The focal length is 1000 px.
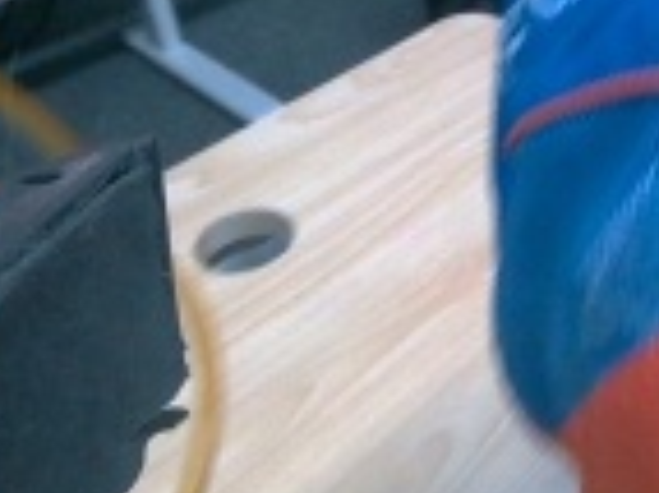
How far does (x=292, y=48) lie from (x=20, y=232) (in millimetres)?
1906

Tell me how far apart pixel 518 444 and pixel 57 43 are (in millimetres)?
1879

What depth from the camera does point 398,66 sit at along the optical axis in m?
0.635

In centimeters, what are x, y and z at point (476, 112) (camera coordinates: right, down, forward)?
(8.7, -7.8, 57.9)

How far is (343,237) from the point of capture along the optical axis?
51.4 centimetres

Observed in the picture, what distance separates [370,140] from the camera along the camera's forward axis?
576 mm

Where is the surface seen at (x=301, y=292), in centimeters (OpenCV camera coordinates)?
(-1.1, 2.1, 48.8)

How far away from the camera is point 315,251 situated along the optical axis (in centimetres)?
51.0

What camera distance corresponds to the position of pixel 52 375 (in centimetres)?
8.0

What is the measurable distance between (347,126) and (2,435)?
524 mm

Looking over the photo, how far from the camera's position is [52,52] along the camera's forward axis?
2075 mm

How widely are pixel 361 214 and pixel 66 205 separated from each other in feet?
1.455

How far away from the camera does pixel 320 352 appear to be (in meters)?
0.455

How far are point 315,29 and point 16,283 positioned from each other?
6.475 feet

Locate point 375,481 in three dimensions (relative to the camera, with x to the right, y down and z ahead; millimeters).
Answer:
(20, 89, 396)

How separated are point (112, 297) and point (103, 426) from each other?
0.010 m

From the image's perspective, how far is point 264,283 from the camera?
1.630 ft

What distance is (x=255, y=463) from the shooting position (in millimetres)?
415
